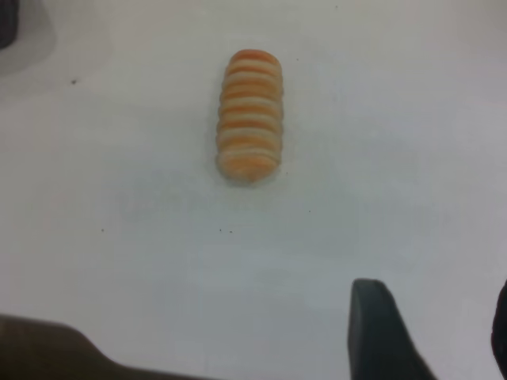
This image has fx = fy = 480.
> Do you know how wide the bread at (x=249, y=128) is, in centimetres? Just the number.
6.0
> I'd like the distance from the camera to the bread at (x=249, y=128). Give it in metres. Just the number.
0.445
